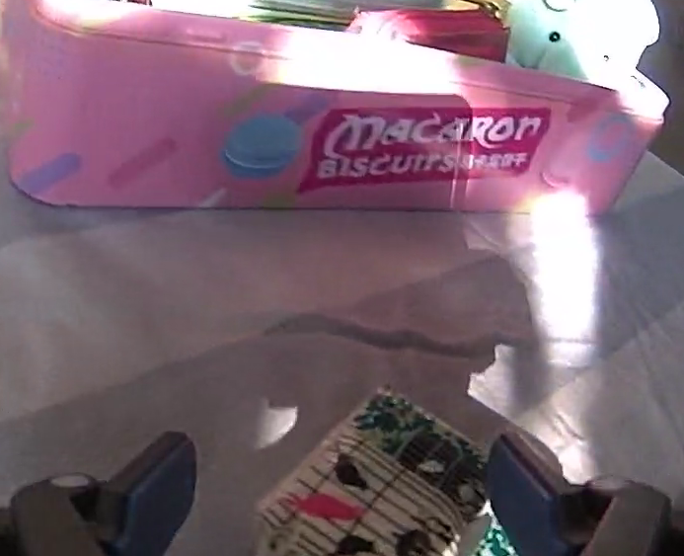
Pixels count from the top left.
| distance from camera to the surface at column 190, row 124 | 23 cm |
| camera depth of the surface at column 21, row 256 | 21 cm |
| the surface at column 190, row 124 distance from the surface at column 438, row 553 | 15 cm |
